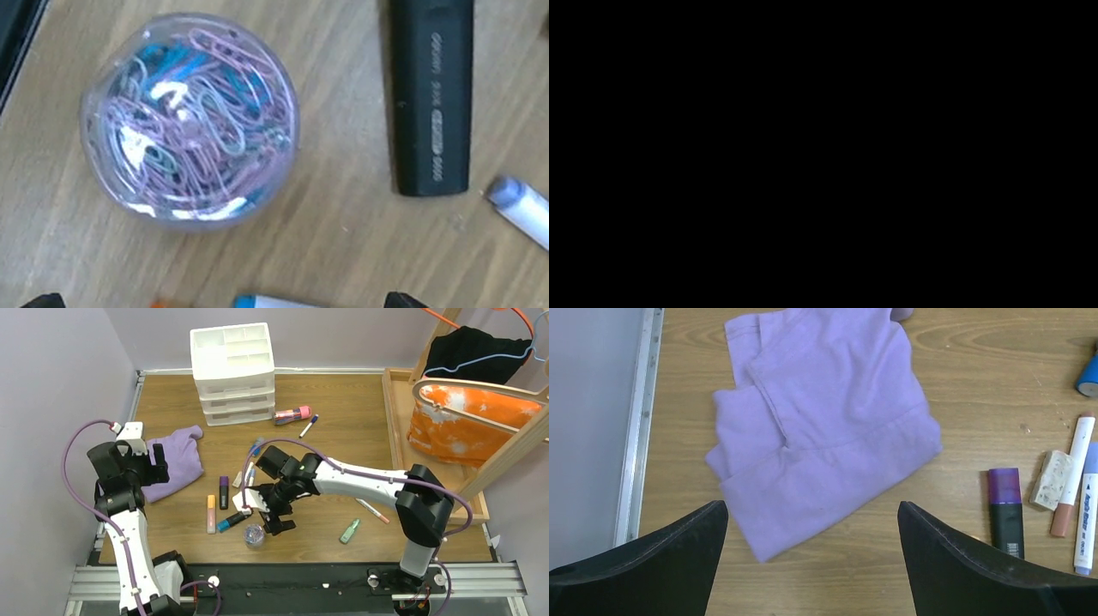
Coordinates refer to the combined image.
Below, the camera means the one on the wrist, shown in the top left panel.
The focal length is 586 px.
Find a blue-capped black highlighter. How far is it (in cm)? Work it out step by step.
Position in the image: (429, 33)
Edges: (390, 33), (472, 33)
Size in pixels = 472 - 390 = 82 px
Actual size ~ 2.6 cm
Distance from the camera = focal length * actual size / size in pixels = 586 * 2.6 / 82 = 18.6 cm
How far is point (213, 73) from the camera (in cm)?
16.8
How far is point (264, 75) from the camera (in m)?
0.170
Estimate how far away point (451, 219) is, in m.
0.212
